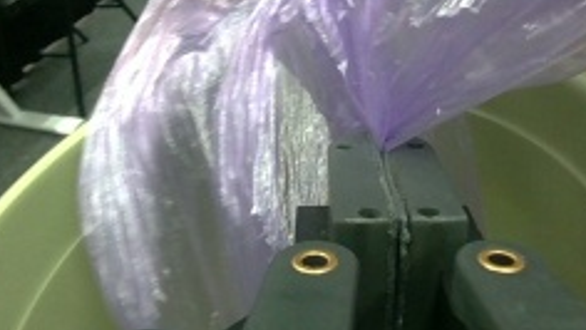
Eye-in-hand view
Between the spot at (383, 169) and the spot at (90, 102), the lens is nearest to the spot at (383, 169).
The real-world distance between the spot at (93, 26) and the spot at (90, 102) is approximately 58.2 cm.
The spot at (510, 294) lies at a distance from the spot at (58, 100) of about 217.5 cm.
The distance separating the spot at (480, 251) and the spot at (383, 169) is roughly 2.8 cm.
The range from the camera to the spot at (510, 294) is 6.8 cm.
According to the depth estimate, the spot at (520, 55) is 11.0 cm from the camera.
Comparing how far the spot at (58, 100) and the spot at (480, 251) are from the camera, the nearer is the spot at (480, 251).
